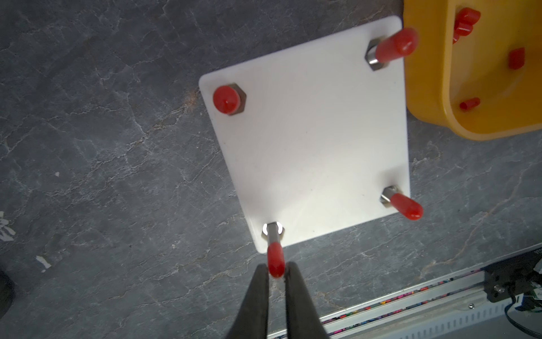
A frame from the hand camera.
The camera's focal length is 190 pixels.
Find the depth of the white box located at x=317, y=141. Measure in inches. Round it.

Maybe 4 in.

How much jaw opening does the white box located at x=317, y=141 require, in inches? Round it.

Roughly 4 in.

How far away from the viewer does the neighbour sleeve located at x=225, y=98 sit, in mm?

Its depth is about 79 mm.

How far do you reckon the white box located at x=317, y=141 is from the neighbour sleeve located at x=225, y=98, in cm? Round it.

Around 5 cm, point to point.

